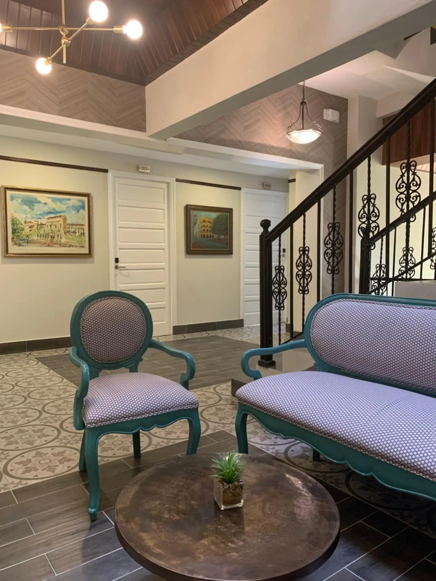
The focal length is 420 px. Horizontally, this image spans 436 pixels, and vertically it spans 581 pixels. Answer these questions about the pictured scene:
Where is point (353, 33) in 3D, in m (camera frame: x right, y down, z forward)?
(0.77, -1.46, 2.36)

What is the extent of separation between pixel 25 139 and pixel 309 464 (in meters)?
4.93

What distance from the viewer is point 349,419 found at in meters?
1.72

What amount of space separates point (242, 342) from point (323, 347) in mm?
3590

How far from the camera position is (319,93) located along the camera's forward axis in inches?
208

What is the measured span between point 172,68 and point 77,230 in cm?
259

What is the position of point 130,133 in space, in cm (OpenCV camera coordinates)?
(-88, -157, 418)

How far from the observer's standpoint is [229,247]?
7.04 meters

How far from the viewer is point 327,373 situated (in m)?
2.35

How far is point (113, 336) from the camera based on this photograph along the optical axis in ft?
8.07

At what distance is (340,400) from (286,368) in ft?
5.33

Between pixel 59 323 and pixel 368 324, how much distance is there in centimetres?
448

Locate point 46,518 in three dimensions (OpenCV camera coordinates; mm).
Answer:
(-775, 1032, 1887)

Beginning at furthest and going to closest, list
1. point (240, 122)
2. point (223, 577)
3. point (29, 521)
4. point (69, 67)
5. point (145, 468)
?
point (240, 122), point (69, 67), point (145, 468), point (29, 521), point (223, 577)

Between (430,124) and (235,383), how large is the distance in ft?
7.94

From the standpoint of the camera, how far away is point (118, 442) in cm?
272

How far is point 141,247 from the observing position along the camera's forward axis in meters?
6.18

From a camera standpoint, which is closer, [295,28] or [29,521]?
[29,521]

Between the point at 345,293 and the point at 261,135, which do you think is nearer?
the point at 345,293

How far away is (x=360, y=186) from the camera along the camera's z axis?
5590 millimetres

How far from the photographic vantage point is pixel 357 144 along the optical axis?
5.59 meters

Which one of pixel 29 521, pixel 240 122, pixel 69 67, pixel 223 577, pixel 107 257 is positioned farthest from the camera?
pixel 107 257

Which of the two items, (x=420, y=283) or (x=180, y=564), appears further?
(x=420, y=283)
